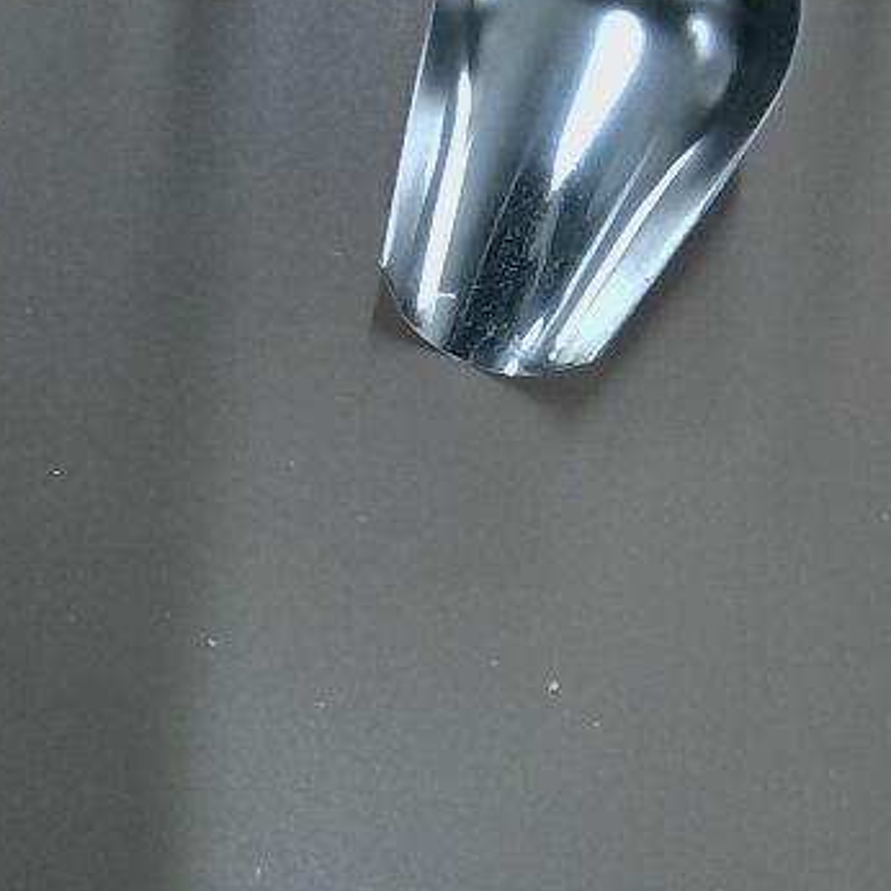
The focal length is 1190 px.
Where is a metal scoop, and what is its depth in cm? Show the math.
Location: (609, 52)
Endpoints: (417, 79), (741, 154)
Span in pixels = sqrt((741 - 417)**2 + (154 - 79)**2) = 333 px
True span ~ 9.3 cm
Distance from the camera = focal length * true span / span in pixels = 1190 * 9.3 / 333 = 33.2 cm
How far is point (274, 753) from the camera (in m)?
0.36
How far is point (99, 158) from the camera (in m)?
0.35
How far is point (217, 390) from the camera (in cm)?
35.5
